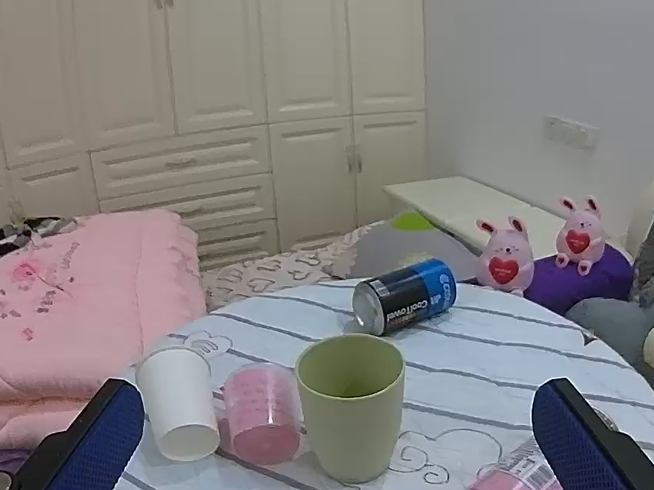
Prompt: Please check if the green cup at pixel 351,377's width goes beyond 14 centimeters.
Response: no

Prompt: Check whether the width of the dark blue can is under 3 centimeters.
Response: no

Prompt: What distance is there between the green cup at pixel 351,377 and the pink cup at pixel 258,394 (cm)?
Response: 7.7 centimeters

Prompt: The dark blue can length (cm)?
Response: 12.4 centimeters

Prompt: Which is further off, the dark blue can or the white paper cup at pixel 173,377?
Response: the dark blue can

